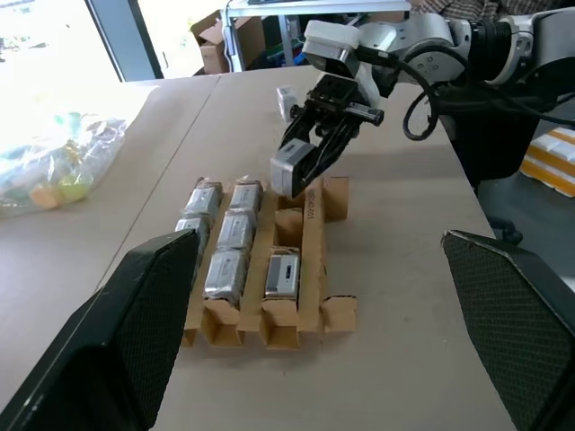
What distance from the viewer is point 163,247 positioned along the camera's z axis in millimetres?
79

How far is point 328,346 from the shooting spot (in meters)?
0.257

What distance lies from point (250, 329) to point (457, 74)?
1.031 ft

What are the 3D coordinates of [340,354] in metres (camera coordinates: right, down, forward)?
(0.038, 0.097, 0.251)

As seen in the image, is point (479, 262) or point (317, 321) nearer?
point (479, 262)

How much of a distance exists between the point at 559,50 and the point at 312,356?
1.138 ft

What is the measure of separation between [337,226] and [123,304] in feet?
0.979

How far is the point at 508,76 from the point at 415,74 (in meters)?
0.105

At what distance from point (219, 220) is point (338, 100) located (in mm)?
155

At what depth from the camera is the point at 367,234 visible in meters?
0.335

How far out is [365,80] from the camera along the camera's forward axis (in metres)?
0.330

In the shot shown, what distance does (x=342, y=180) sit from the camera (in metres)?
0.352

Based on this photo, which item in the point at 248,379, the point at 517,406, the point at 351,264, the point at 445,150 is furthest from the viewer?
the point at 445,150

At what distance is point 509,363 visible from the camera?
72 mm

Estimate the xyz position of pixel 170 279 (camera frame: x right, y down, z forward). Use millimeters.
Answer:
(-26, 14, 79)

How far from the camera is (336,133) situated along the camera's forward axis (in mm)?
319

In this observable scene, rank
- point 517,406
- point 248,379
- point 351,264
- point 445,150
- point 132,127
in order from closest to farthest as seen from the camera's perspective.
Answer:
point 517,406 < point 248,379 < point 351,264 < point 445,150 < point 132,127

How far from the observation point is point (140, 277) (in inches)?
2.68

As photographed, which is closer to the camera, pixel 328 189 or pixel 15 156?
pixel 328 189

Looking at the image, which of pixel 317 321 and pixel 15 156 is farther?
pixel 15 156

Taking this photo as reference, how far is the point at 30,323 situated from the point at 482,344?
1.182ft

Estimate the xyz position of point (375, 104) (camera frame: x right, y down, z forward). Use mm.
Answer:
(86, -111, 345)

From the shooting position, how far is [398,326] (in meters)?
0.261
